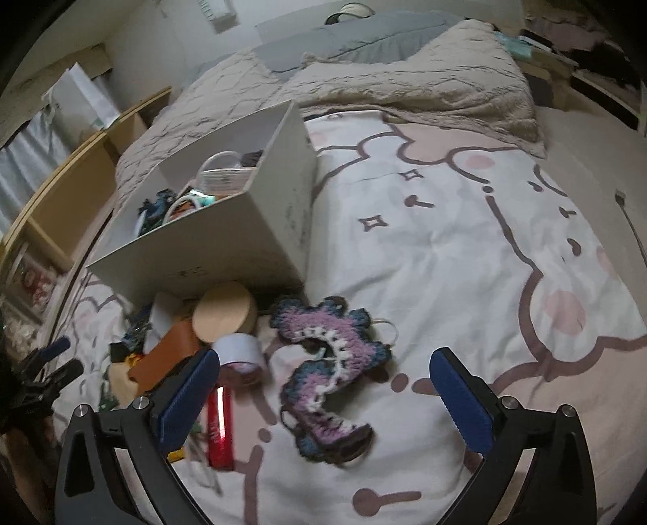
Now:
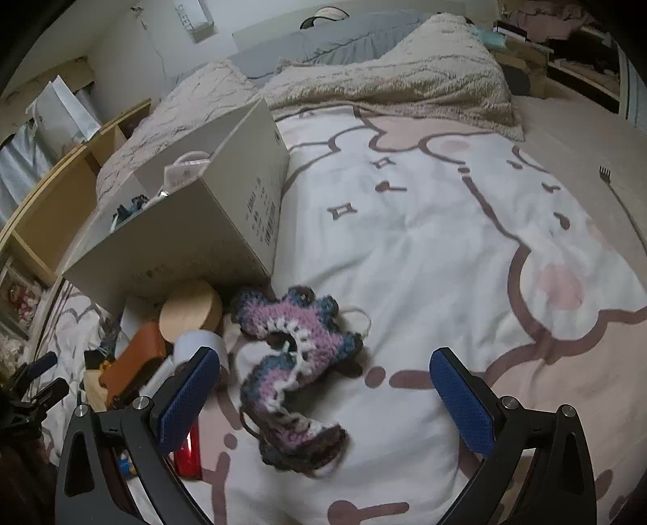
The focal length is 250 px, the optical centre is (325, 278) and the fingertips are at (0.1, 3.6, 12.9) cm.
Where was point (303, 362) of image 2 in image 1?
[342, 370]
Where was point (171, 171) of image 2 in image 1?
[208, 176]
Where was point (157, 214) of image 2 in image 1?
[197, 221]
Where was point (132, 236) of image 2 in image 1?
[168, 238]
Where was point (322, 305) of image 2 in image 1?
[356, 317]
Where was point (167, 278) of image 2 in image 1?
[200, 278]
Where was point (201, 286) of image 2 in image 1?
[238, 290]
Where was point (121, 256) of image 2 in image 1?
[155, 256]
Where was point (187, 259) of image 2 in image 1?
[224, 263]
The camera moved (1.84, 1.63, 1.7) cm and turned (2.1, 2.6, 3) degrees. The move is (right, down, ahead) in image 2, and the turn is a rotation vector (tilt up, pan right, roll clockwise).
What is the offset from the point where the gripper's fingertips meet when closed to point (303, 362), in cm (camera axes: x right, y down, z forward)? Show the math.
Match in image 1: (342, 370)
Lens distortion: small
Without the rotation = (342, 370) rotated by (-2.1, -2.6, -3) degrees = (336, 380)
Parallax in x = 336 - 303 = 33 px
Pixels from centre = 336 - 325 = 11 px
Depth = (focal length · move right - pixels from centre · move ahead) / parallax = (250 · 1.84 - 11 · 1.7) / 33 = (460 - 18.7) / 33 = 441.3 / 33 = 13.4 cm
Right of the camera ≈ -1.3 cm
Down from the camera ≈ 4.7 cm
From the fingertips = (right, down, depth) - fingertips = (-1.3, 4.7, 13.4) - (0.1, 3.6, 12.9) = (-1.4, 1.1, 0.5) cm
If I closed now, would that point be between the fingertips? maybe
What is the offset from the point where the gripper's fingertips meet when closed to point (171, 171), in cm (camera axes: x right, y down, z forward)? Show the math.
Match in image 1: (208, 176)
Lens distortion: too large to triangulate
Estimated depth ≈ 18.2 cm
Right of the camera ≈ -14.1 cm
Down from the camera ≈ -9.8 cm
From the fingertips = (right, down, depth) - fingertips = (-14.1, -9.8, 18.2) - (0.1, 3.6, 12.9) = (-14.2, -13.4, 5.3) cm
If I closed now, would that point be between the fingertips? no
